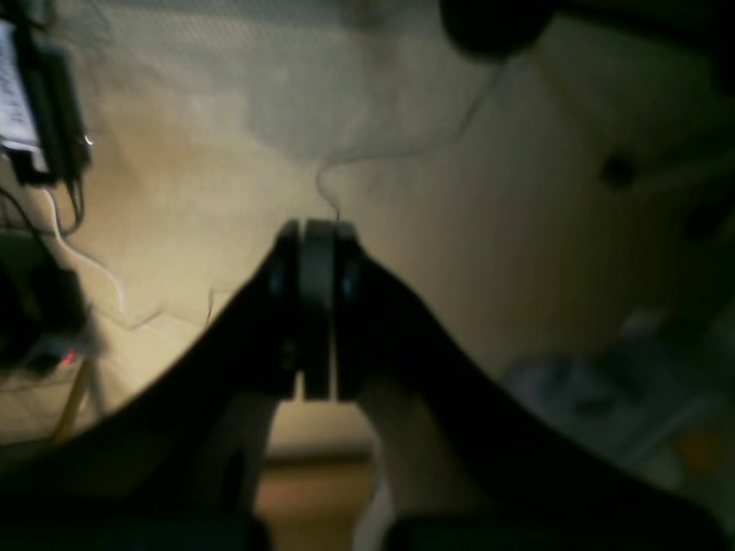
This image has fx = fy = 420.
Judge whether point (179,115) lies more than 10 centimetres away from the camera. Yep
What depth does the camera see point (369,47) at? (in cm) Around 24.1 centimetres
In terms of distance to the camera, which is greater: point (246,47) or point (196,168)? Point (196,168)
